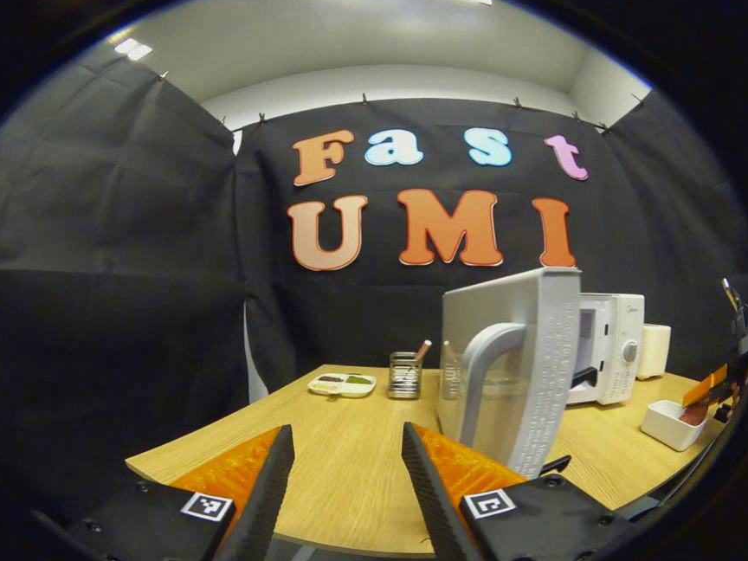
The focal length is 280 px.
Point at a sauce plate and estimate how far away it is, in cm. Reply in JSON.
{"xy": [342, 384], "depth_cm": 67.0}
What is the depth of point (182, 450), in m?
0.287
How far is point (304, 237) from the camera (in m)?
1.005
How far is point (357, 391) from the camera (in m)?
0.615
